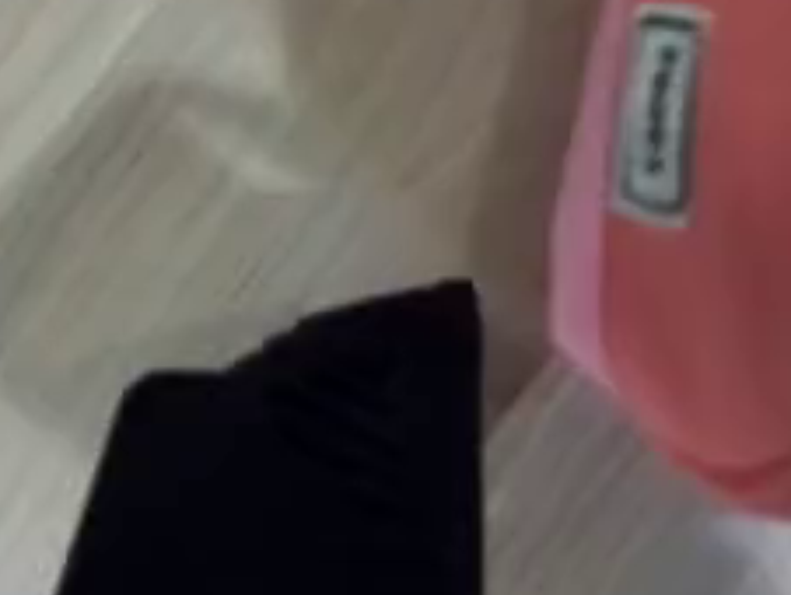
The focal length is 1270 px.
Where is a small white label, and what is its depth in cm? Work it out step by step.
Position in the image: (652, 190)
Endpoints: (650, 221), (668, 4)
Size in the image = √((668 − 650)² + (221 − 4)²) = 218 px
Physical size ≈ 3.6 cm
Distance from the camera = focal length × physical size / size in the image = 1270 × 3.6 / 218 = 21.0 cm
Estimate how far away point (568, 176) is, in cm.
23.9
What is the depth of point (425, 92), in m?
0.252
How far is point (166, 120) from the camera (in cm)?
24.3
